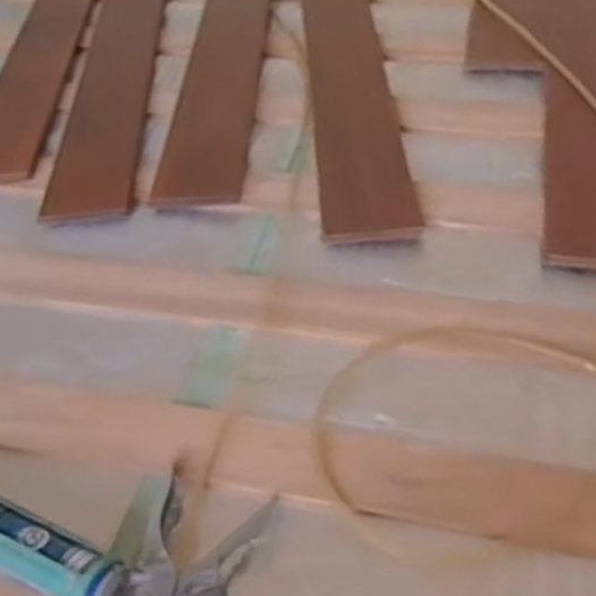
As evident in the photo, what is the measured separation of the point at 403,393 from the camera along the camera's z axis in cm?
82.8

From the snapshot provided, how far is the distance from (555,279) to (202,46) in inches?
30.29

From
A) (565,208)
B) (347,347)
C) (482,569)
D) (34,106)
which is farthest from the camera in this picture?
(34,106)

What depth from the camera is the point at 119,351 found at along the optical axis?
0.87m

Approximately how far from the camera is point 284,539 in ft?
2.35

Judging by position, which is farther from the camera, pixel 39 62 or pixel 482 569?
pixel 39 62

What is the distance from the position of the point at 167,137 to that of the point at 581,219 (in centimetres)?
59.9

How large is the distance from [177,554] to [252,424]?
0.15 m

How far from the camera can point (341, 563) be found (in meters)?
0.69

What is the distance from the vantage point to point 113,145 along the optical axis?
1.15m

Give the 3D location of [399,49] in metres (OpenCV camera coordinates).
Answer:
(0.174, -0.427, 1.325)

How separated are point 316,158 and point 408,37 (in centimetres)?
39.6

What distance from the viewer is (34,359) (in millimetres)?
864

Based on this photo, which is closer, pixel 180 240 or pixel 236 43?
pixel 180 240

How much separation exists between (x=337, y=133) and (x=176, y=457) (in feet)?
1.81

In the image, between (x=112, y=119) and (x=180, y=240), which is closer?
(x=180, y=240)

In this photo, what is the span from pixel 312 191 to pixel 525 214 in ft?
0.92

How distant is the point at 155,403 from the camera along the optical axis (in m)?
0.83

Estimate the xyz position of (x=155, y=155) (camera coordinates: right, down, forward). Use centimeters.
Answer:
(-20.9, -20.9, 113.3)

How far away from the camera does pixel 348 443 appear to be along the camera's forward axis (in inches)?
30.28

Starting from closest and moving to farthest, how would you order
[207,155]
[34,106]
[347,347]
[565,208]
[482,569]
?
[482,569] < [347,347] < [565,208] < [207,155] < [34,106]

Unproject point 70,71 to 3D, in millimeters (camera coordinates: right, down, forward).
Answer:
(-401, -399, 1347)

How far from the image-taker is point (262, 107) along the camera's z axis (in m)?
1.21
